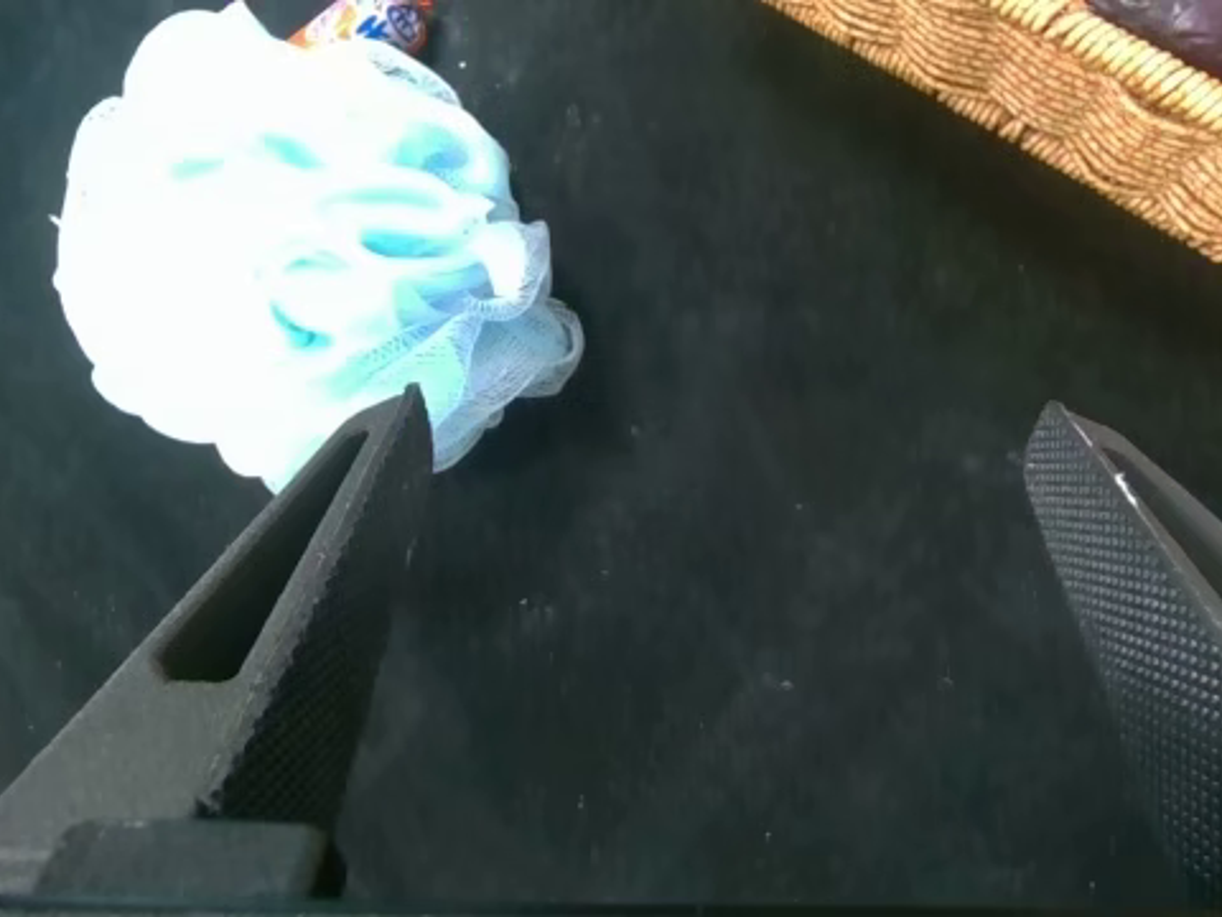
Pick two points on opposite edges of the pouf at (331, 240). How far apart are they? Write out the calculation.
True size ≈ 12.3 cm
Edges: (219, 452), (423, 67)
Size in the image = √((423 − 219)² + (452 − 67)²) = 436 px
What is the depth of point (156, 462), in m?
0.337
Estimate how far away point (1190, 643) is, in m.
0.086
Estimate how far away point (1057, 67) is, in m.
0.205
